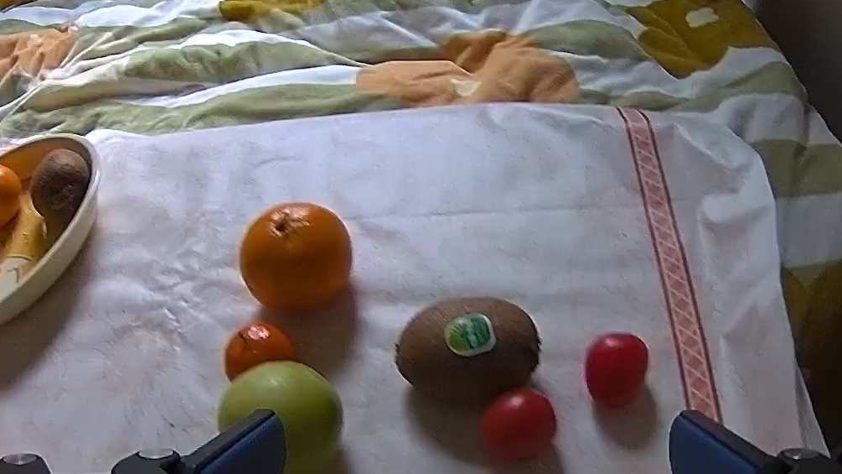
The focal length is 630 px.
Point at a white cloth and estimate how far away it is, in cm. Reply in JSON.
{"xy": [521, 205], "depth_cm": 37.7}
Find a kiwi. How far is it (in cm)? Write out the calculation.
Location: (465, 348)
Opposite edges: (396, 349), (539, 349)
Apparent size = 539 - 396 = 143 px
Physical size ≈ 6.5 cm
Depth = focal length × physical size / apparent size = 630 × 6.5 / 143 = 28.6 cm
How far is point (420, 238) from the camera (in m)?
0.364
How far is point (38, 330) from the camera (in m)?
0.335
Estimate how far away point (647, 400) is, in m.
0.285
